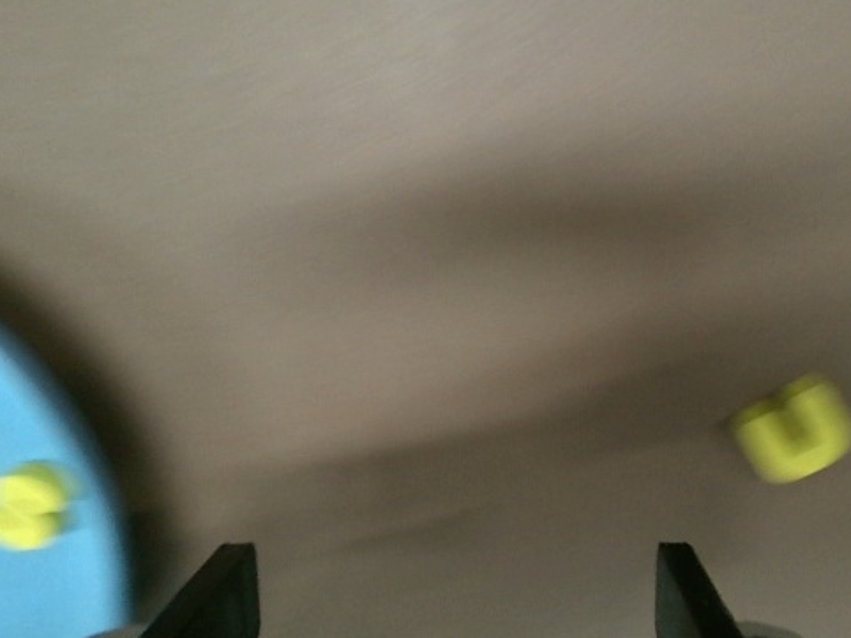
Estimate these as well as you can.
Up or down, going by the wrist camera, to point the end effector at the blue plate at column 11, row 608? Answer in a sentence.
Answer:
For the fingers to point right at the blue plate, the wrist-cam view says move down.
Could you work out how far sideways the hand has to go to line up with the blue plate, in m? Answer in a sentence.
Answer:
The horizontal offset in the image from the tool tip to the blue plate is 0.138 metres to the left.
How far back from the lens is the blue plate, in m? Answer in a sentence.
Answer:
The blue plate lies at roughly 0.206 metres from the camera.
